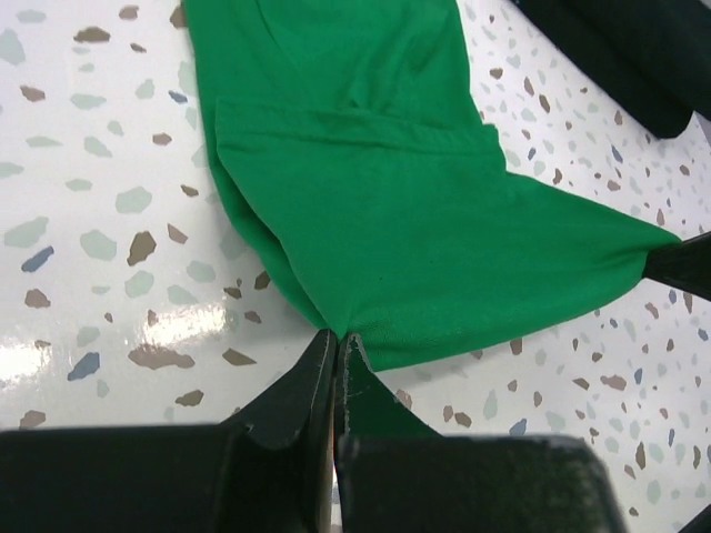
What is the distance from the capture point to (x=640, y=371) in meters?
0.374

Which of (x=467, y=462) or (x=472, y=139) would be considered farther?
(x=472, y=139)

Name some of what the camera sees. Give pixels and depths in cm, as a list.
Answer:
- green t-shirt [389, 211]: 28.9 cm

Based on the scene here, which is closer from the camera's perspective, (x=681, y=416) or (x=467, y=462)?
(x=467, y=462)

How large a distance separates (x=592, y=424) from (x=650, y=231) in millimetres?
174

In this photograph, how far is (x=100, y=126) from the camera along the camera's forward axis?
24.0cm

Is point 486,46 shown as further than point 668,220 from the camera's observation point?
No

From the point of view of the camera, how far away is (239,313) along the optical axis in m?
0.244

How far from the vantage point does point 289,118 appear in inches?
11.12

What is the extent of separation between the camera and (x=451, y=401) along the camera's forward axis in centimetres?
28.6

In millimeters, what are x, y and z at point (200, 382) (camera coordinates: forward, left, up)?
(226, 85, -59)

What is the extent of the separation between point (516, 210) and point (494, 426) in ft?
0.495

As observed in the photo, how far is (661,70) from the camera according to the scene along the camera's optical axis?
0.438 metres

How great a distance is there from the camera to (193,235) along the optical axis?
0.805 feet

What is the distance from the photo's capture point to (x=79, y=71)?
244 mm

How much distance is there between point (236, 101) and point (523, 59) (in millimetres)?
308

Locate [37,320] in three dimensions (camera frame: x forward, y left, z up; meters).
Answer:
(0.203, 0.155, -0.024)

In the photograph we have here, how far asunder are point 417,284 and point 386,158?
97 millimetres
